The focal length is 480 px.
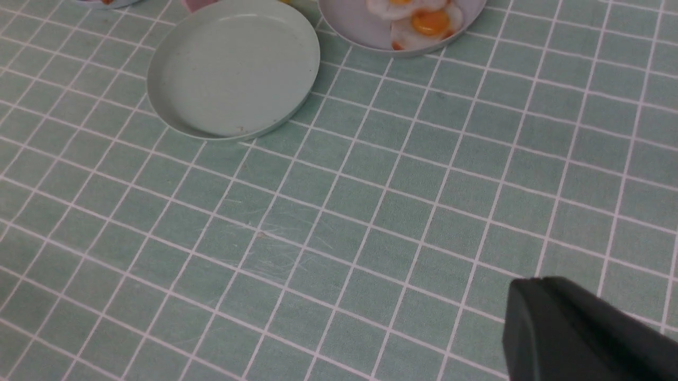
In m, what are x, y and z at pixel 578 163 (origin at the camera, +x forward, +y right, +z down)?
(0.434, 0.214, -0.029)

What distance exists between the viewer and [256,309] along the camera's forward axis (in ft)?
1.348

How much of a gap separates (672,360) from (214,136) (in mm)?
460

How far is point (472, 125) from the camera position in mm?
465

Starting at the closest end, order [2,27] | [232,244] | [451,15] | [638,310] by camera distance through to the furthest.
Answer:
[638,310] < [232,244] < [451,15] < [2,27]

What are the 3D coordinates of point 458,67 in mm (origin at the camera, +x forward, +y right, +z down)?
(496, 122, -132)

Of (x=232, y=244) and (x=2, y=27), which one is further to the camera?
(x=2, y=27)

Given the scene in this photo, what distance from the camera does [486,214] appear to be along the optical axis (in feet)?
1.389

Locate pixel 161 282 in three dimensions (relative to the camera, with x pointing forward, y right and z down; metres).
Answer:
(0.433, -0.160, 0.078)

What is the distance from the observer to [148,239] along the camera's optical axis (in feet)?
1.486

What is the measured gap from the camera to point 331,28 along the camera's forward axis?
51.7cm

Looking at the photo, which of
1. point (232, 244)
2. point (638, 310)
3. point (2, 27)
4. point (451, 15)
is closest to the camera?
point (638, 310)

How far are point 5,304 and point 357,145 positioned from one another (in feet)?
1.178

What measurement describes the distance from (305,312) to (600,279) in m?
0.241

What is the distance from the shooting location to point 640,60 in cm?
47.3

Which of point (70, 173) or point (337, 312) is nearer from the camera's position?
point (337, 312)

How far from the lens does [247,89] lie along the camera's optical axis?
20.30 inches

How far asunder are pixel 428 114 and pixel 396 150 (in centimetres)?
5.1

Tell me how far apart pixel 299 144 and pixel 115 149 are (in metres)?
0.196

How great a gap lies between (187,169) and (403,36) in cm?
26.5

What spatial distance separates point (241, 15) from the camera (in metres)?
0.562

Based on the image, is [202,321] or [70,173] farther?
[70,173]

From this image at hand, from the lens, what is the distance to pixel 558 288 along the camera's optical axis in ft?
0.367
